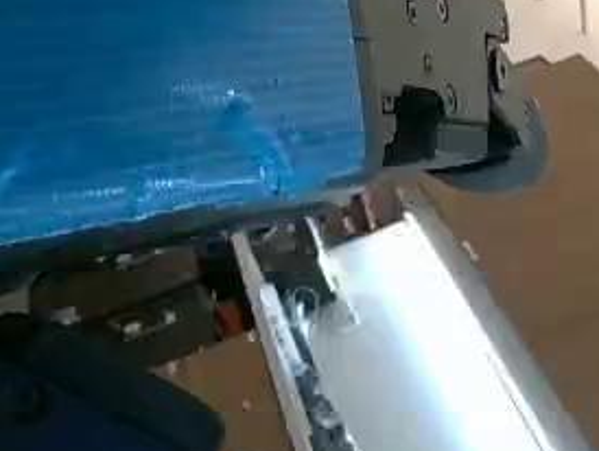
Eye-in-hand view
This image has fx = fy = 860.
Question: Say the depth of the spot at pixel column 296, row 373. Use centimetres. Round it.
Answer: 279 centimetres.

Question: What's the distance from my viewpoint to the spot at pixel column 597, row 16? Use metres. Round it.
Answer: 3.98 metres.

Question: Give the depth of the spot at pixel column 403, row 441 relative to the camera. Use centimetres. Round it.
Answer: 253 centimetres.

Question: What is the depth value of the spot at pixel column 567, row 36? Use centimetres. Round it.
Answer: 398 centimetres.

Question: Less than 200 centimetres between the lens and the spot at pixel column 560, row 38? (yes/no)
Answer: No.

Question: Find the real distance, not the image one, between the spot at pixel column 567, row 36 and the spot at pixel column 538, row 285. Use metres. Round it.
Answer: 1.87 metres.

